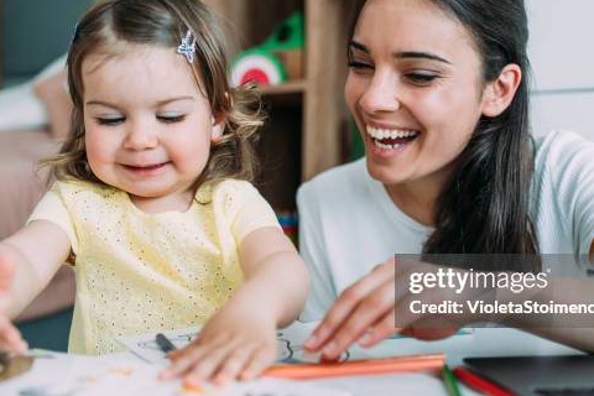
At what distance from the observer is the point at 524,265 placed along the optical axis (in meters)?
1.06

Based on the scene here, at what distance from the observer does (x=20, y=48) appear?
353 centimetres

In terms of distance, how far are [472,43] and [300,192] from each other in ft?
1.53

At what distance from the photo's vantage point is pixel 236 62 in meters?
1.99

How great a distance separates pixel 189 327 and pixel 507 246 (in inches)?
22.5

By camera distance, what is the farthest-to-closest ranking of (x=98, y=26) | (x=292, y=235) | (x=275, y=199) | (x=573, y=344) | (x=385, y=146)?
(x=275, y=199), (x=292, y=235), (x=385, y=146), (x=98, y=26), (x=573, y=344)

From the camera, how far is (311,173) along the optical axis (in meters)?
1.90

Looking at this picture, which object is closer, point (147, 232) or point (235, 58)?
point (147, 232)

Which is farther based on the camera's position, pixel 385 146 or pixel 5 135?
pixel 5 135

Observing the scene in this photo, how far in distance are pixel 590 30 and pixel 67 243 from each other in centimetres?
119

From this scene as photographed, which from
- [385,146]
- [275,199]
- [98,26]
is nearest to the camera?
[98,26]

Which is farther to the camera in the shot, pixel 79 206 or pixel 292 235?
pixel 292 235

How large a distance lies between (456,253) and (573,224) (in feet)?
0.65

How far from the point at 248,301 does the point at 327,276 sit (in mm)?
709

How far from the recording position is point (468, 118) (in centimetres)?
106

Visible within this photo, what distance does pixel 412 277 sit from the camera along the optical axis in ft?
1.87

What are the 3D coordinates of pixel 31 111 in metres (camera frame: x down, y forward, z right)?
(-0.31, 2.56, -0.97)

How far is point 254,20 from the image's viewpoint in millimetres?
2260

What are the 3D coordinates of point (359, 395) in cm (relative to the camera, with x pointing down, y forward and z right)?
(13, 46, 4)

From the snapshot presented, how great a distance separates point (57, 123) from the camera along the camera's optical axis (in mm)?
2433

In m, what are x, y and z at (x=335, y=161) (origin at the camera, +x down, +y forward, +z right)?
(-0.11, 2.00, 0.11)

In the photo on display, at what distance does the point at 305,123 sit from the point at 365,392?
147cm

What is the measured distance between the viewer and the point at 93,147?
0.82 metres
